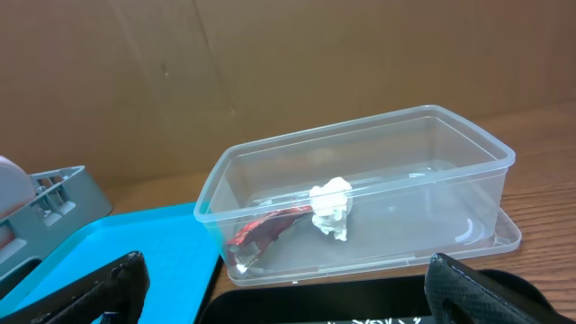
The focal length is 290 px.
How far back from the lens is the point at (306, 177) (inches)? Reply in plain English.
The range from the camera to the point at (306, 177) is 18.5 inches.

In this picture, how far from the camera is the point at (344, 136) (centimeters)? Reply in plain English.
The range from the camera to the point at (344, 136) is 43.4 centimeters.

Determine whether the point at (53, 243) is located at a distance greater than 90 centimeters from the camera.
no

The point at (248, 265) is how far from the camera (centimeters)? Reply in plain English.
The point at (248, 265) sits 33.2 centimeters from the camera.

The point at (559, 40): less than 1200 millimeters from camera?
yes

